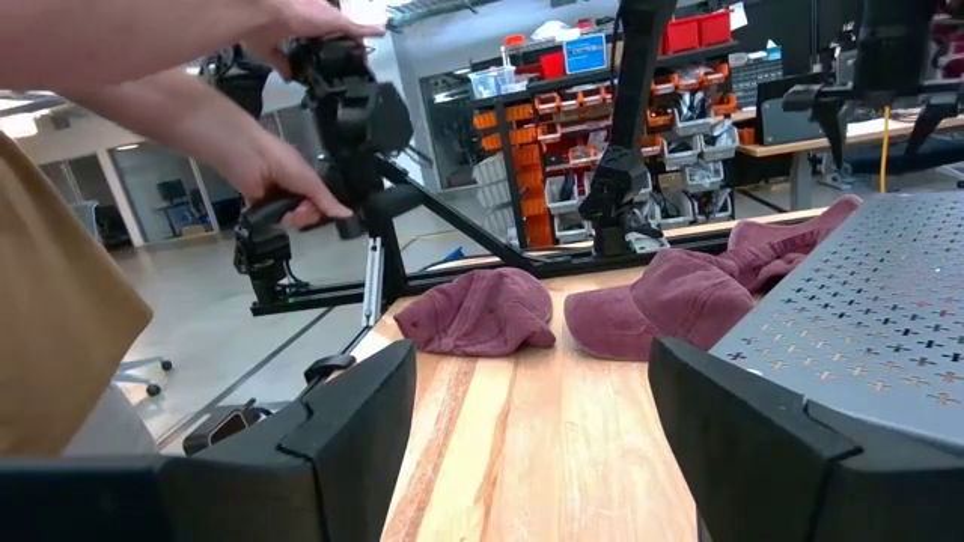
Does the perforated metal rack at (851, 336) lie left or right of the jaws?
right
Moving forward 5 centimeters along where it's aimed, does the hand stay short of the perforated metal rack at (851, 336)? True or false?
True.
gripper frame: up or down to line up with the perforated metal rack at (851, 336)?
Down.
